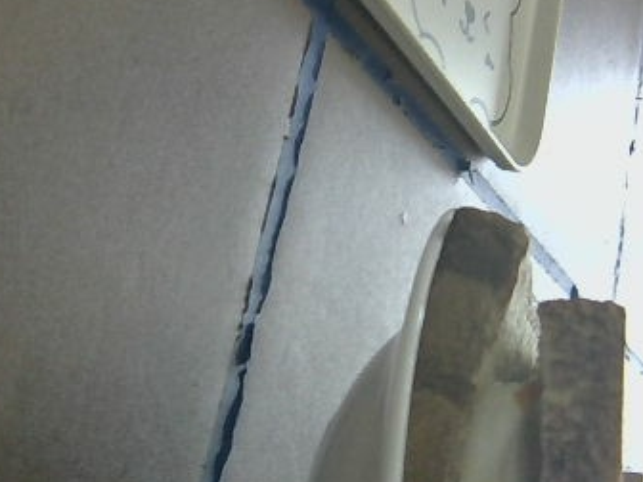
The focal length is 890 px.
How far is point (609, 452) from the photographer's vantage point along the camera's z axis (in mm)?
168

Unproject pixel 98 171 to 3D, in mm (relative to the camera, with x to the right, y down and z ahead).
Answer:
(-51, -16, 205)

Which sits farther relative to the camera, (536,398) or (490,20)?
(490,20)

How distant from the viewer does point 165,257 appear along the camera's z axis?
22.4cm

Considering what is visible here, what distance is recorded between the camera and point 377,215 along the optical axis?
32.0cm

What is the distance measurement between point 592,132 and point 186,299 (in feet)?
1.271

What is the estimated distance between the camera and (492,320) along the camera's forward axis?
0.591ft

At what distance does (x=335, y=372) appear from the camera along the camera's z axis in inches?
11.66

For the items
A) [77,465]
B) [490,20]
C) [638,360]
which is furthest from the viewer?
[638,360]

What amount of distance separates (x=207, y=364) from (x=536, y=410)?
9.7 cm

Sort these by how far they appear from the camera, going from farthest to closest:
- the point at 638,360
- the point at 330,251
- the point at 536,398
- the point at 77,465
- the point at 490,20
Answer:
the point at 638,360 → the point at 490,20 → the point at 330,251 → the point at 77,465 → the point at 536,398

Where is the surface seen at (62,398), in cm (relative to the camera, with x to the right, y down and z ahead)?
(-5.8, 3.5, 19.6)

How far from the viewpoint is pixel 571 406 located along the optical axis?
174 mm

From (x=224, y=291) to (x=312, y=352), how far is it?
5.1cm

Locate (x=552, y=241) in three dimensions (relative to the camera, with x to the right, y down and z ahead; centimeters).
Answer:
(12.6, 0.1, 49.0)

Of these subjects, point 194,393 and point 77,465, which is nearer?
point 77,465

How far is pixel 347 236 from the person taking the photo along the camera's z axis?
0.988 feet

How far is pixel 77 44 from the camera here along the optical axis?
199mm

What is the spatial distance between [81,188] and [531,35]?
0.989ft

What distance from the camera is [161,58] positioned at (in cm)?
22.2

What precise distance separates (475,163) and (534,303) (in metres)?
0.205

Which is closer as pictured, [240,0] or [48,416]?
[48,416]

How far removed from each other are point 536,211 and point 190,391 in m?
0.281
